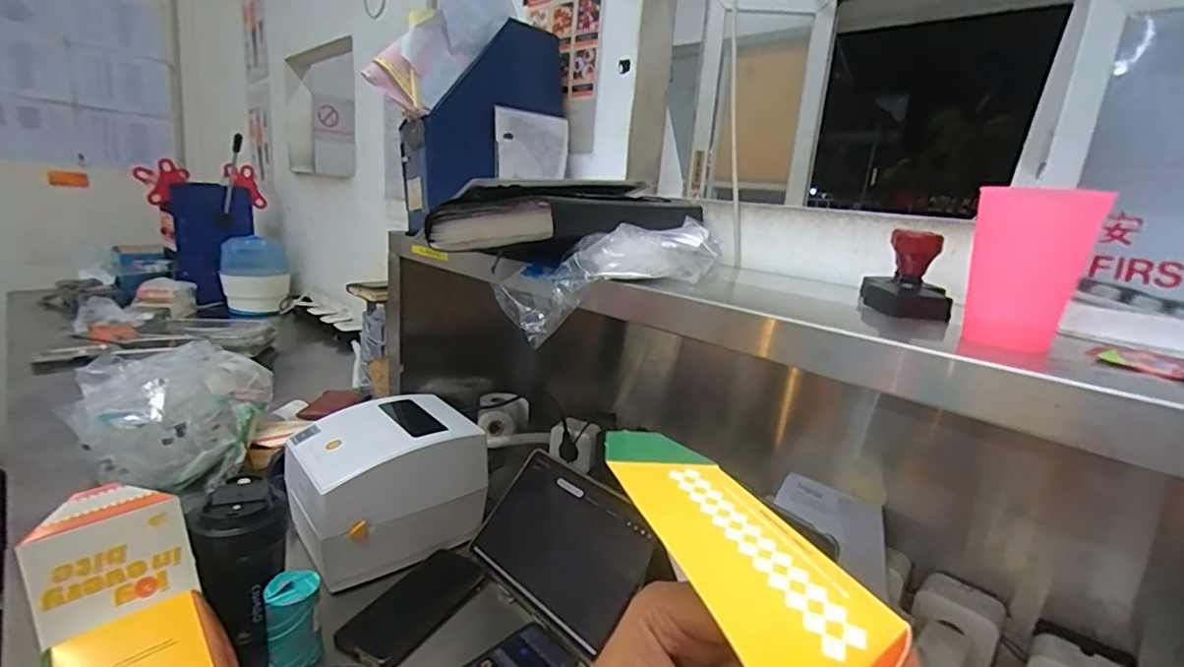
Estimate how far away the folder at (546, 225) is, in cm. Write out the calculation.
Edges: (424, 218), (702, 221)
True size ≈ 39.2 cm
Size in pixels = sqrt((702 - 424)^2 + (221 - 218)^2) = 278 px
Focal length ≈ 550 px
Distance = focal length * true size / size in pixels = 550 * 39.2 / 278 = 77.6 cm
